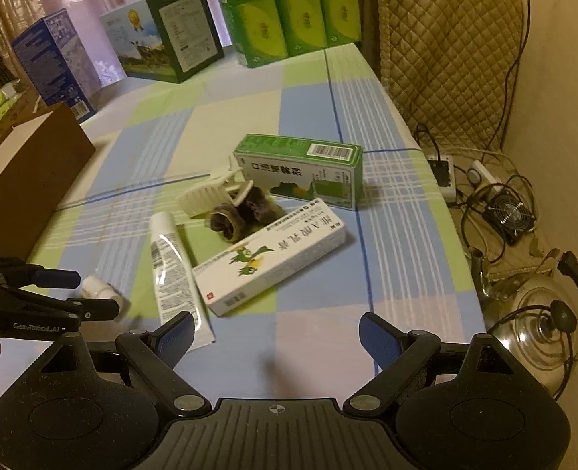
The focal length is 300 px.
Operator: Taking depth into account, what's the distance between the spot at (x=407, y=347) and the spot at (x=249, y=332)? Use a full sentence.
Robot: A string stretched from the spot at (x=407, y=347) to the spot at (x=249, y=332) would measure 6.4 inches.
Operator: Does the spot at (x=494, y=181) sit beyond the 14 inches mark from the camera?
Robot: Yes
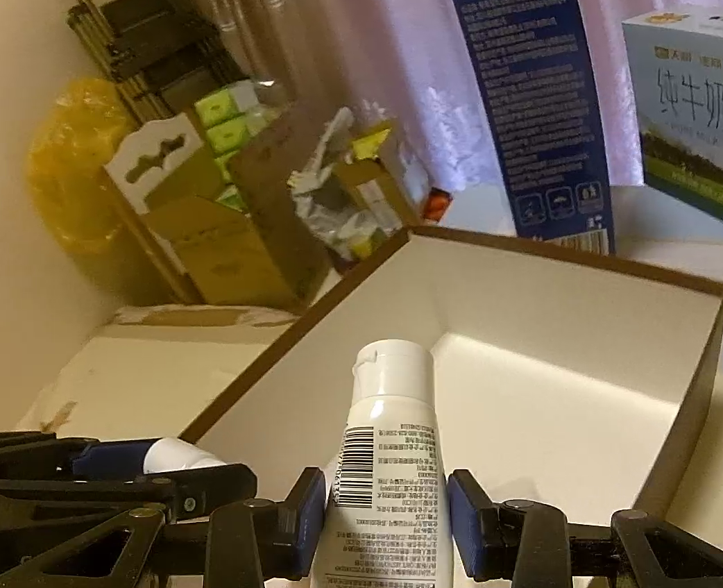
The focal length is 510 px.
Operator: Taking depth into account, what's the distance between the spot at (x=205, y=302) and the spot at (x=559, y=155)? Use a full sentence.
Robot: A string stretched from the spot at (x=205, y=302) to the spot at (x=559, y=155) would measure 43.9 inches.
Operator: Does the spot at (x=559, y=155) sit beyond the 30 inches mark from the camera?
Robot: No
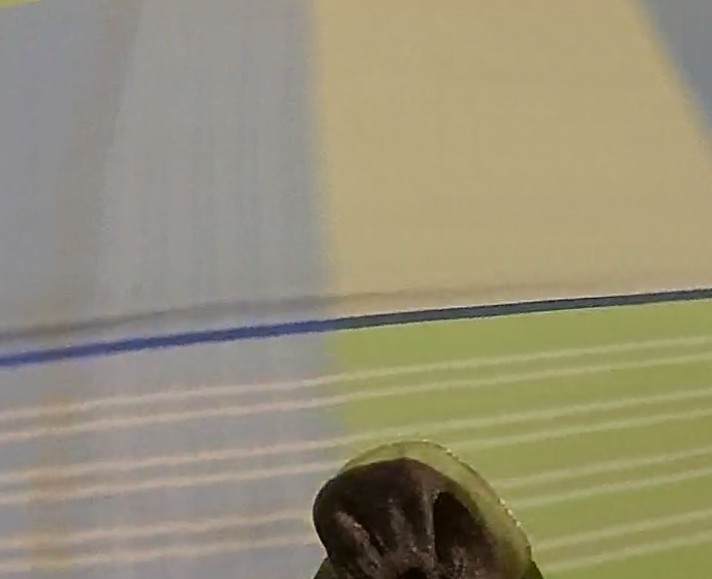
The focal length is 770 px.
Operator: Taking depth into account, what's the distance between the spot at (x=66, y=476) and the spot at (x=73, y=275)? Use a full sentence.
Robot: A string stretched from the spot at (x=66, y=476) to the spot at (x=73, y=275) would measure 2.4 inches.
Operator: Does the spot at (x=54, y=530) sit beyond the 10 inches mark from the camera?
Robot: No
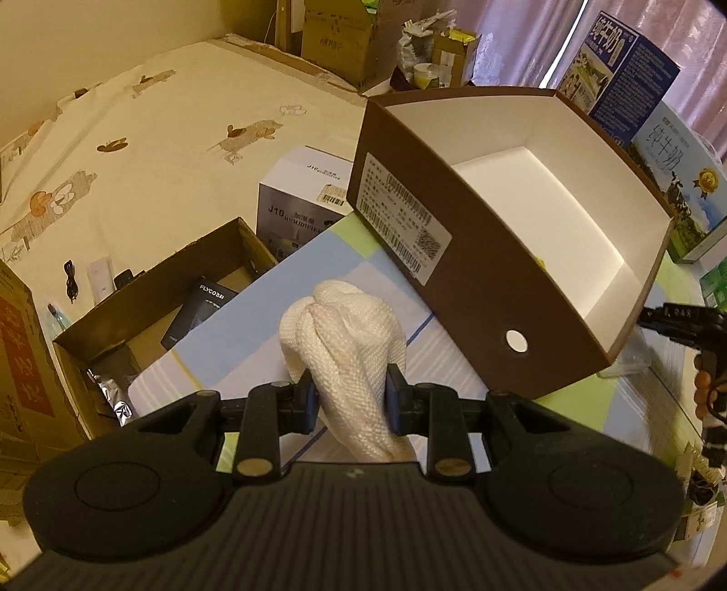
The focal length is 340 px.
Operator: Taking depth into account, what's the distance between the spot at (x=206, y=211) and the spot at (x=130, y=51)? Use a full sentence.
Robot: A string stretched from the spot at (x=206, y=211) to the spot at (x=130, y=51) would measure 38.8 inches.
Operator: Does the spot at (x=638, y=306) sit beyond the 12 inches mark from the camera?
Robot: No
